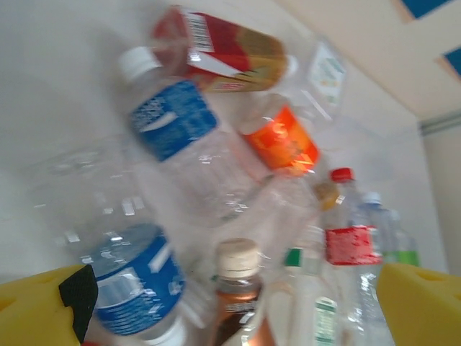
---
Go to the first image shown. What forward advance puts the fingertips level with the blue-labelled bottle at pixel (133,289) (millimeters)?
50
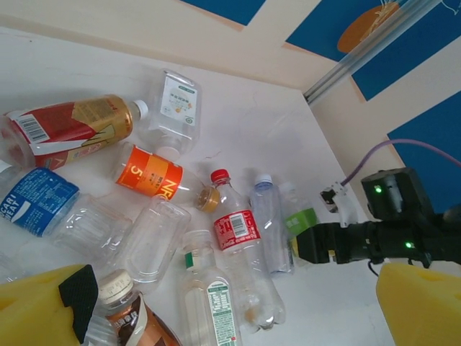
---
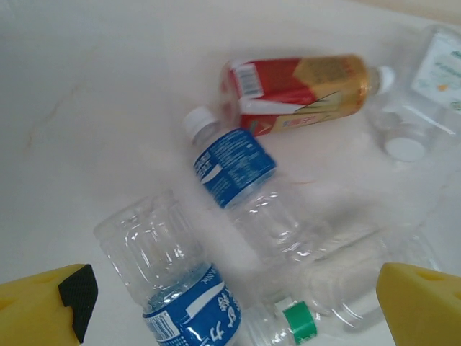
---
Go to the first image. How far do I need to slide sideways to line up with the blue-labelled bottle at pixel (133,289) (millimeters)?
left 59
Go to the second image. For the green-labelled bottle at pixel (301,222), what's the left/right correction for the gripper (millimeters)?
right 122
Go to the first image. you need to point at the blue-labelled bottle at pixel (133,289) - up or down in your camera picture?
down
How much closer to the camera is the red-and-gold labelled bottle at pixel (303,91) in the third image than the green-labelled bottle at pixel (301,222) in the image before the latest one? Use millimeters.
243
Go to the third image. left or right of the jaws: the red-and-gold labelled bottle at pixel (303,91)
right
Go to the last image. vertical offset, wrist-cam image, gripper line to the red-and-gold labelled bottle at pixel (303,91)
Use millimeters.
up 27
